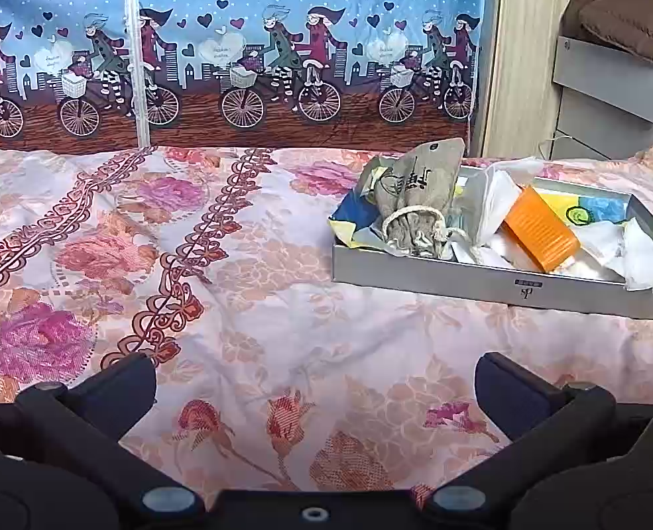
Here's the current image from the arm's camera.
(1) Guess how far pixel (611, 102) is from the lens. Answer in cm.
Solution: 97.2 cm
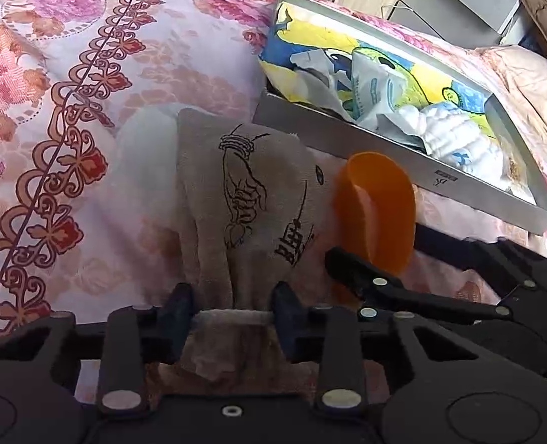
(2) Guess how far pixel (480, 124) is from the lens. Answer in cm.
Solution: 47.3 cm
